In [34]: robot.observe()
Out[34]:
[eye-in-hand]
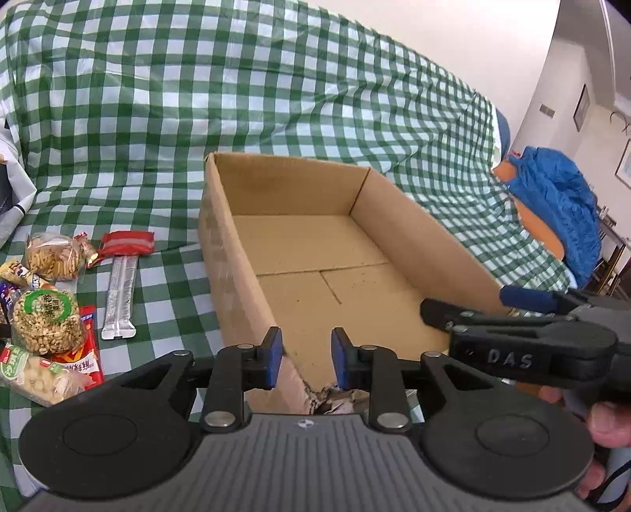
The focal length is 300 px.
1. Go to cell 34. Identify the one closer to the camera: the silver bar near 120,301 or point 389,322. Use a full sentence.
Between the silver bar near 120,301 and point 389,322, the one more in the foreground is the silver bar near 120,301.
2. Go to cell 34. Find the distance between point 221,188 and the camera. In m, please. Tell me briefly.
Point 221,188 is at a depth of 0.291 meters.
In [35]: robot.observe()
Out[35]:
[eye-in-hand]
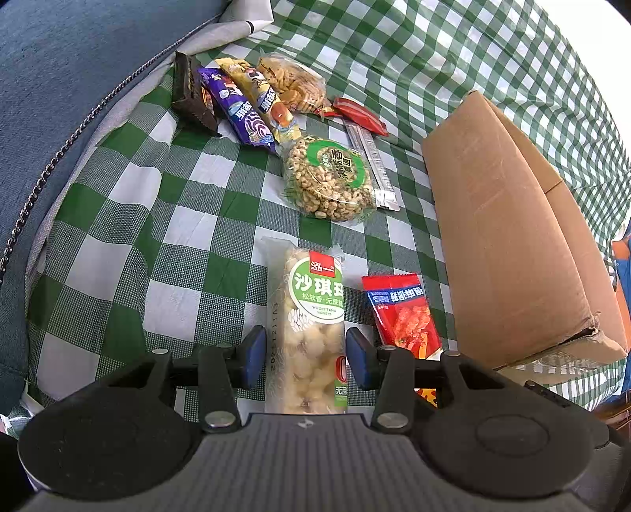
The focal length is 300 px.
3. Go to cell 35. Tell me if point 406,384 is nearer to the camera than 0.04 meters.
no
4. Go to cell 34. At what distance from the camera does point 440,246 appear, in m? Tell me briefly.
Point 440,246 is at a depth of 0.379 meters.
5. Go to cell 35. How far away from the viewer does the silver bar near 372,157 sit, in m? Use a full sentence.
The camera is separated from the silver bar near 372,157 by 0.309 meters.
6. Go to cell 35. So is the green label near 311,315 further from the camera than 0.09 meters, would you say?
yes
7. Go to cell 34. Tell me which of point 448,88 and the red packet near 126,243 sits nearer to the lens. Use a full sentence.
Depth-wise, of point 448,88 and the red packet near 126,243, the nearer is the red packet near 126,243.
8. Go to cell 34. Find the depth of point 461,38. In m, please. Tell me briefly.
The distance between the lens and point 461,38 is 0.806 meters.
